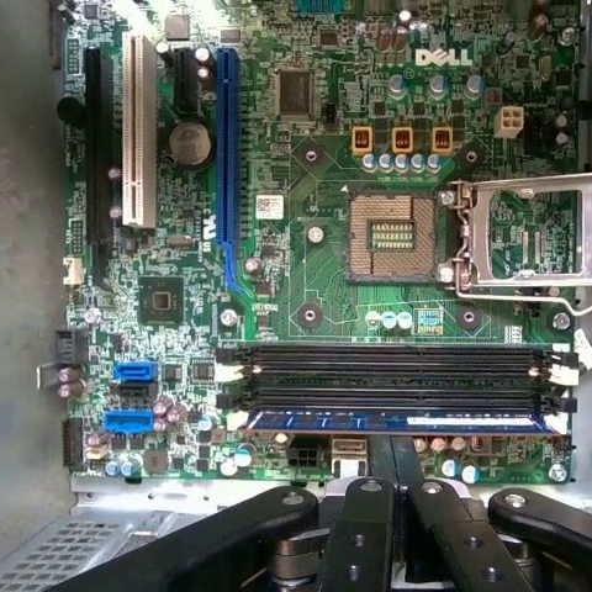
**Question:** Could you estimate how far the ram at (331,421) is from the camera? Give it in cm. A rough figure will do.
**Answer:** 22 cm

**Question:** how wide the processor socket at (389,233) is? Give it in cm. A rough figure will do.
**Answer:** 4 cm

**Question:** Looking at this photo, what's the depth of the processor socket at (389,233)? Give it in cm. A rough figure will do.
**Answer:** 23 cm

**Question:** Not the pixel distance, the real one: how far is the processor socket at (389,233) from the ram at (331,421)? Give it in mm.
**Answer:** 90 mm

